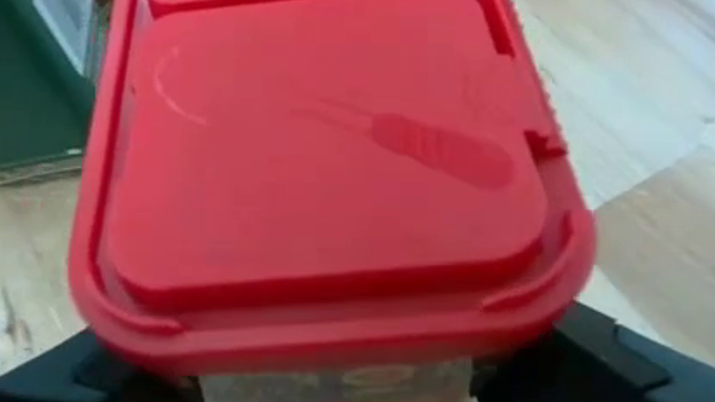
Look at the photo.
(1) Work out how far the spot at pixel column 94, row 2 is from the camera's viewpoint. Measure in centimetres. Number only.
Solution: 14.0
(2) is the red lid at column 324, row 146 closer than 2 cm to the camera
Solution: no
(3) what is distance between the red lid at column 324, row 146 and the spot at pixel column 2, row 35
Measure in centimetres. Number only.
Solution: 8.8
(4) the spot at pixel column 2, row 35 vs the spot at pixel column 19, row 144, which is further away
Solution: spot at pixel column 19, row 144
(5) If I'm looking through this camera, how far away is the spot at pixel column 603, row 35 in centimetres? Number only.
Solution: 16.9
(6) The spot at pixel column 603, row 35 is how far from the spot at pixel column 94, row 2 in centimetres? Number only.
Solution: 14.3
